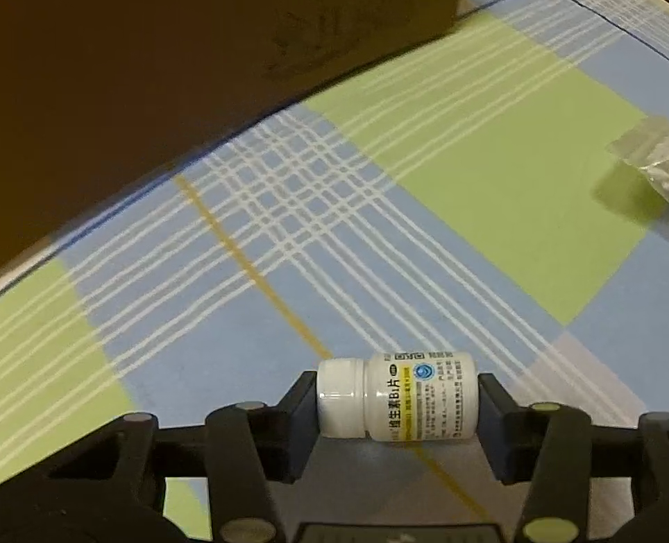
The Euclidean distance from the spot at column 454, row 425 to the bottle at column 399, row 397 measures 1.8 cm.
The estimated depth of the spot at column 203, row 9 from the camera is 18.1 cm.
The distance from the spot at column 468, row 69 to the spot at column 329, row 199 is 11.9 cm.
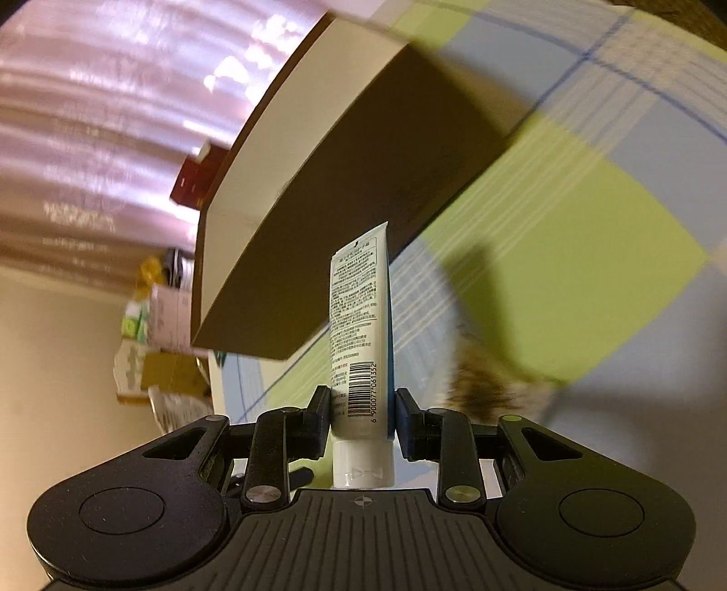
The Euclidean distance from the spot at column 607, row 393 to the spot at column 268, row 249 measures 22.4 cm.
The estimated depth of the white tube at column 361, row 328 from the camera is 13.1 cm.
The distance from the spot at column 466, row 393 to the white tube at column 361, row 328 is 11.2 cm.
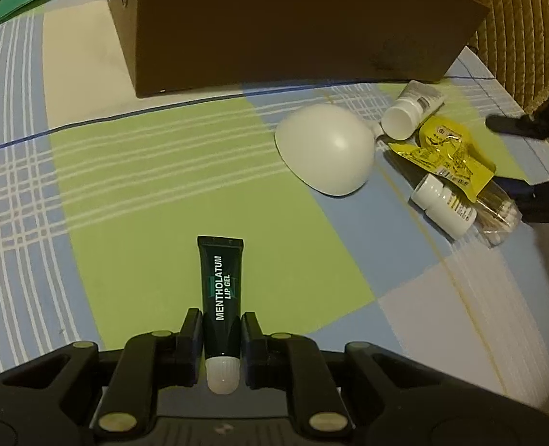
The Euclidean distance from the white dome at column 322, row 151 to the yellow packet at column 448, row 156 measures 11.7 cm.
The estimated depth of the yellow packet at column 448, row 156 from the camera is 26.2 cm.
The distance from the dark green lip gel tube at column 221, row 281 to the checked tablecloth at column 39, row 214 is 11.4 cm.
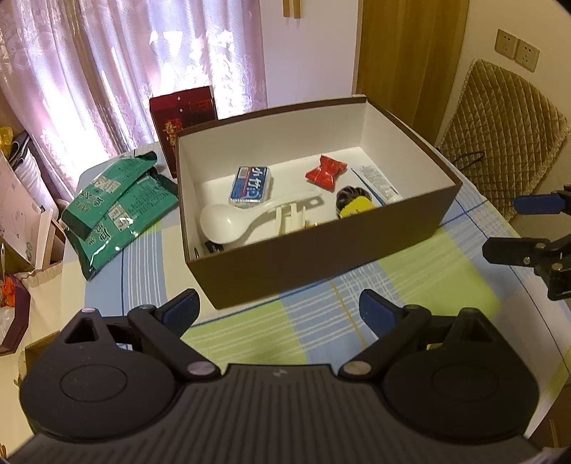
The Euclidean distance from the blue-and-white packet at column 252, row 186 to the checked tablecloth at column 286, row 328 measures 21.7 cm.
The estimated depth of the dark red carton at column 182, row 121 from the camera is 38.7 cm.
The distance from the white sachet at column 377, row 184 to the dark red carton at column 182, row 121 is 34.5 cm.
